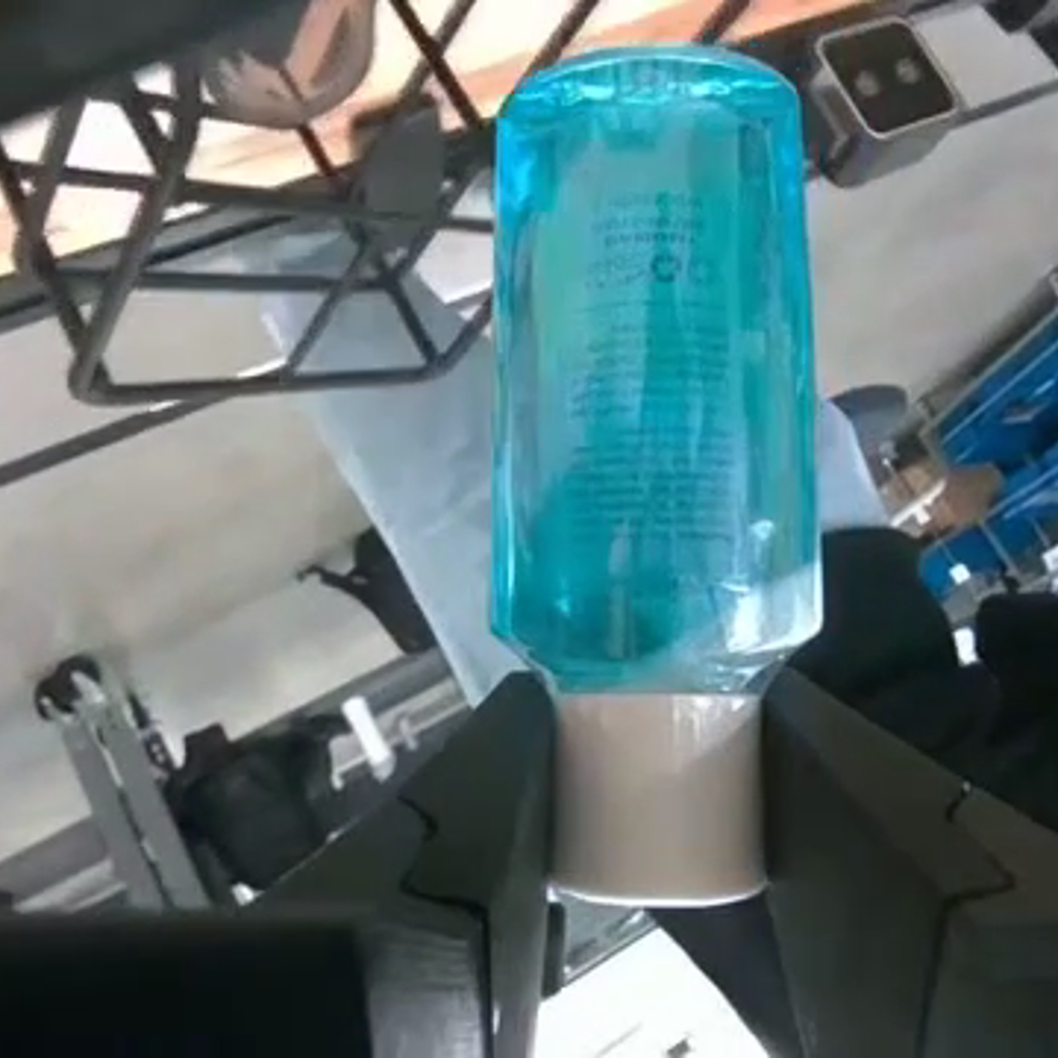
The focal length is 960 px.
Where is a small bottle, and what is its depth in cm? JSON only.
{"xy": [656, 592], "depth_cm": 9.0}
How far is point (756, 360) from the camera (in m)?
0.093
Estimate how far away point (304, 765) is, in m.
2.959
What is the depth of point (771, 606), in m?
0.092
